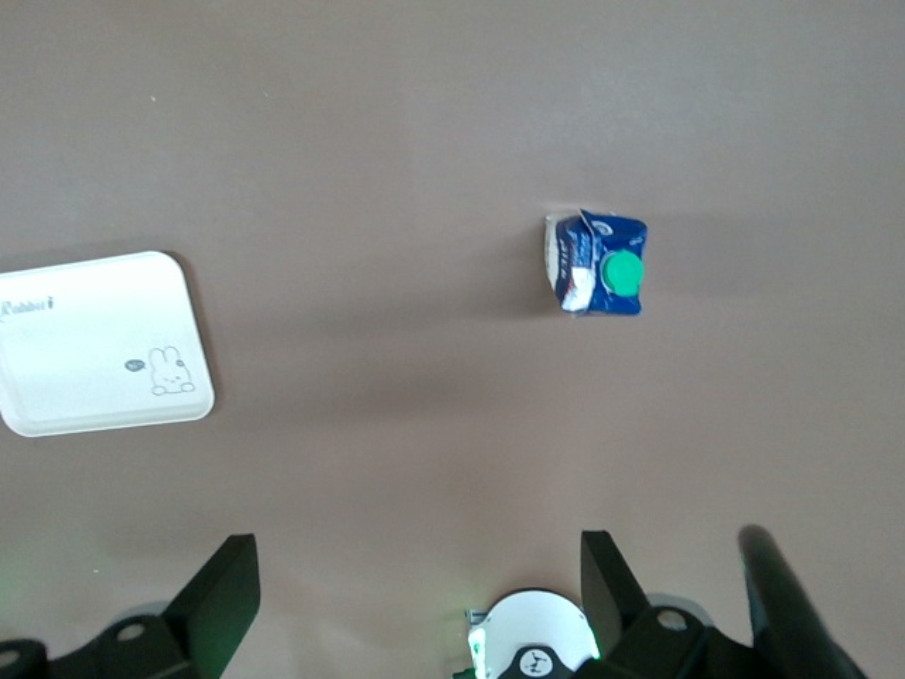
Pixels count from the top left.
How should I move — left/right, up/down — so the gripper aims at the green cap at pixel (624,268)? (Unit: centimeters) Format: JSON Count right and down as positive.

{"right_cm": 14.6, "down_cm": -8.6}

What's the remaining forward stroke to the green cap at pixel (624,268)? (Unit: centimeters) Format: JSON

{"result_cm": 27.6}

